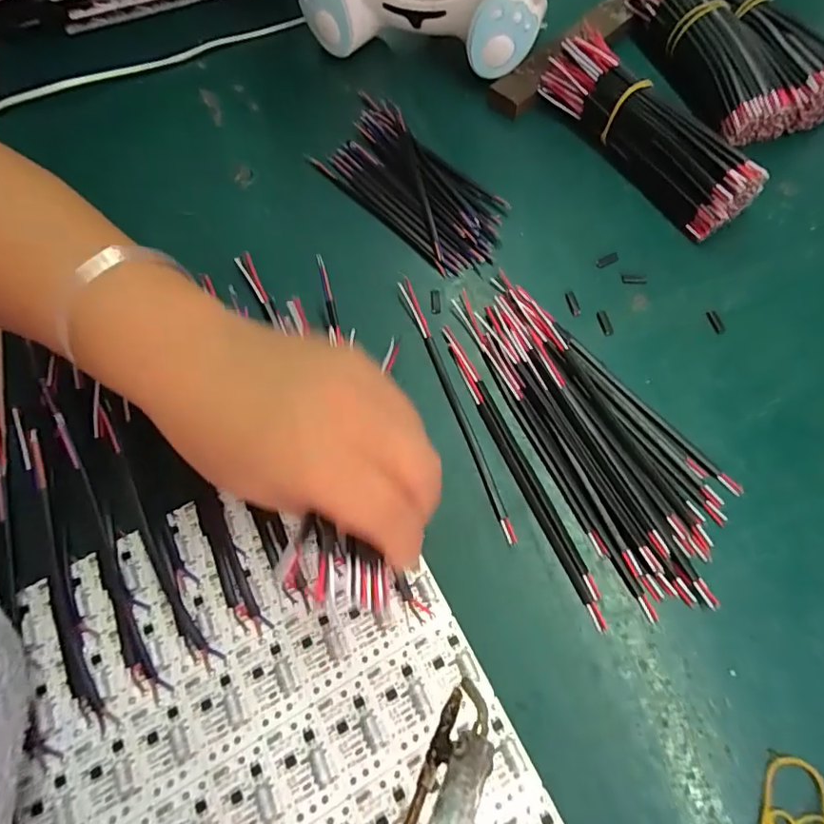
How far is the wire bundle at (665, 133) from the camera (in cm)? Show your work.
Opposite edges: (548, 57), (740, 215)
Actual size ≈ 17.6 cm
Size in pixels = √((740 − 548)² + (215 − 57)²) = 249 px
Focal length ≈ 530 px
Depth = focal length × actual size / size in pixels = 530 × 17.6 / 249 = 37.5 cm
